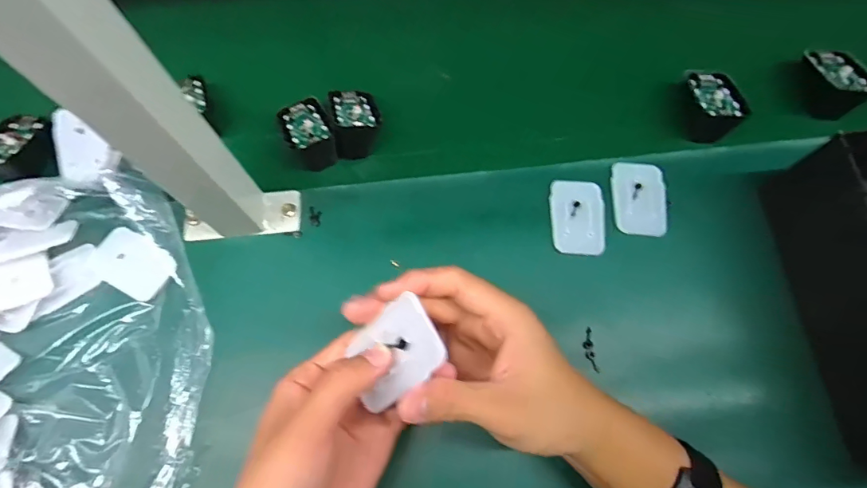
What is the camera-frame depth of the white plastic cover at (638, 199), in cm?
40.1
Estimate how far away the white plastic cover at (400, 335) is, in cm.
24.4
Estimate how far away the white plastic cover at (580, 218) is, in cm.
39.5
